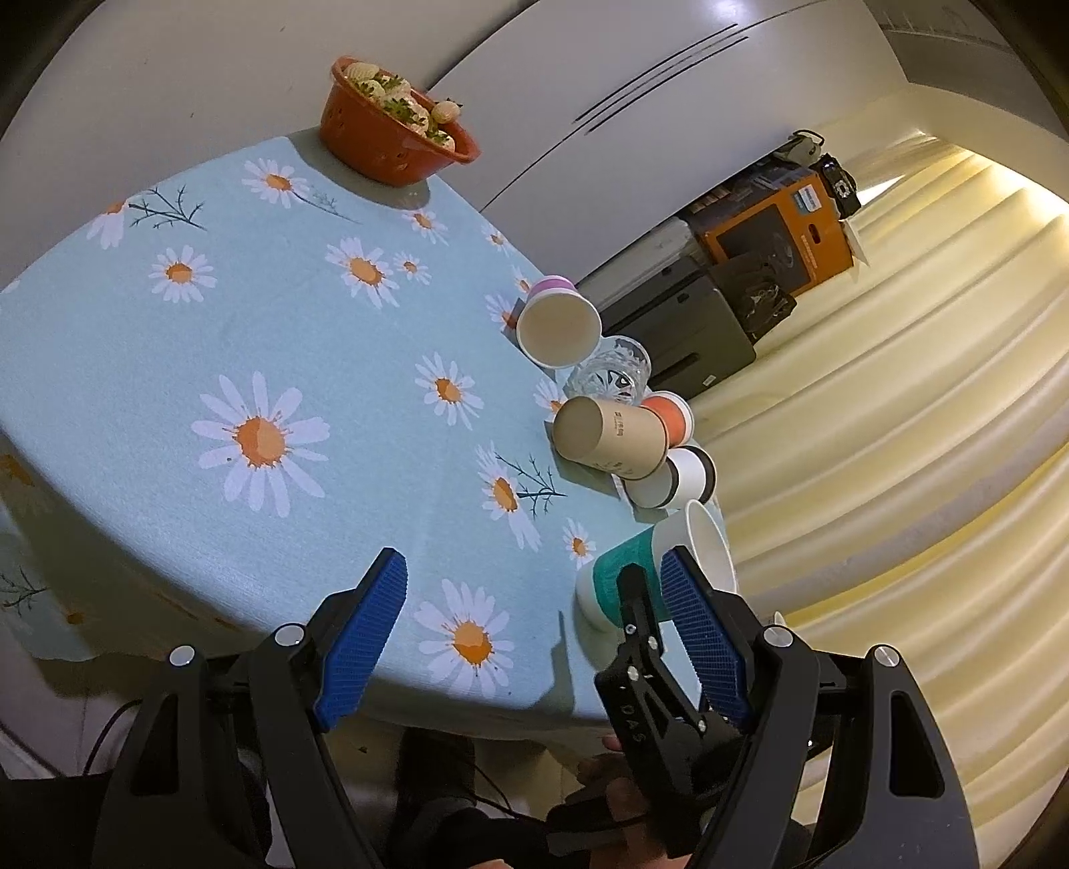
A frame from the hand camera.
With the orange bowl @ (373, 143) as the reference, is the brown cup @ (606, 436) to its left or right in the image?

right

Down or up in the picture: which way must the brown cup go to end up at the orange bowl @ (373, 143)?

up

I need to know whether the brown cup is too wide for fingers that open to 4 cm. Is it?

yes

